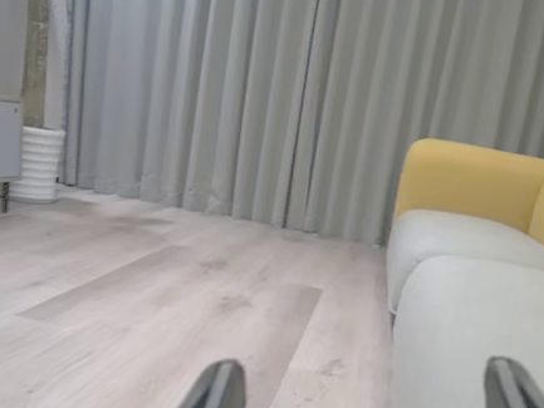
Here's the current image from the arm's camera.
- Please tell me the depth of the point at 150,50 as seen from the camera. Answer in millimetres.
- approx. 3834 millimetres
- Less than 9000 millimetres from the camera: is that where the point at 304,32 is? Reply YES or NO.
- YES
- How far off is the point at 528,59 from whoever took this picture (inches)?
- approx. 136.7 inches
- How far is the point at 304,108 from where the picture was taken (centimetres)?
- approx. 370.5 centimetres
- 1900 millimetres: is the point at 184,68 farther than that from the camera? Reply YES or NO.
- YES
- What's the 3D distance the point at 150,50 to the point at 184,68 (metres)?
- approx. 0.213 metres
